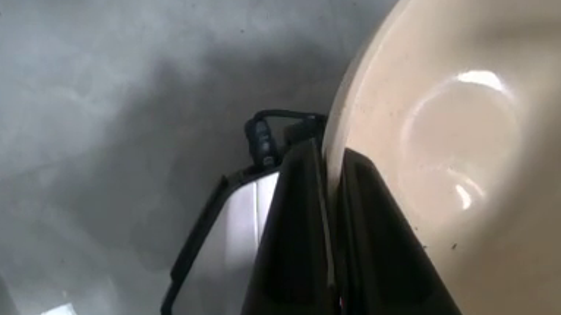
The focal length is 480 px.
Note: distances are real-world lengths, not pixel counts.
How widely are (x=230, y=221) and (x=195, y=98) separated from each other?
0.886 feet

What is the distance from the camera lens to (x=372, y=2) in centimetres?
69.5

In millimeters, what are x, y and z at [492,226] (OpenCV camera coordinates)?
(81, 26, 177)

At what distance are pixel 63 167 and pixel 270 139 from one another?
13.68 inches

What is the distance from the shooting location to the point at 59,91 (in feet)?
2.147

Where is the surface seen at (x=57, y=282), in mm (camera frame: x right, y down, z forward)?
(-332, 186, 701)

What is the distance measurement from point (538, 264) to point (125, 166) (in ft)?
1.991

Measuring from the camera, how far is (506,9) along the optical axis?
5.95 inches

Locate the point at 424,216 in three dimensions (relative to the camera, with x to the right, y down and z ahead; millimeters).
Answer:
(53, 22, 172)

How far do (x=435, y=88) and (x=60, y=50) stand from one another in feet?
1.980

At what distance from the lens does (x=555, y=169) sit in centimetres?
17.5

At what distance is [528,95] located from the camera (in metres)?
0.172

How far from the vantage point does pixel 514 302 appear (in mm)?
164

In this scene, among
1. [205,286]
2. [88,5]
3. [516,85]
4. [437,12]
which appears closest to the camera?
[437,12]

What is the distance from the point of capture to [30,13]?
2.075ft

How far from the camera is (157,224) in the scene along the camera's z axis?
0.708 m

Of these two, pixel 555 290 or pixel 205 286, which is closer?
pixel 555 290

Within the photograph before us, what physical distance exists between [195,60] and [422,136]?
54.7cm

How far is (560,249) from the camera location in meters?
0.169

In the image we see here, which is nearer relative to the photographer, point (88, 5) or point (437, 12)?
point (437, 12)

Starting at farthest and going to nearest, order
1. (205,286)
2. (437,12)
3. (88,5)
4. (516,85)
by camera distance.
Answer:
1. (88,5)
2. (205,286)
3. (516,85)
4. (437,12)

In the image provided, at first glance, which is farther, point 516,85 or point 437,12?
point 516,85

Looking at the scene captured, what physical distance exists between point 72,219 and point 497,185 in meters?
0.643
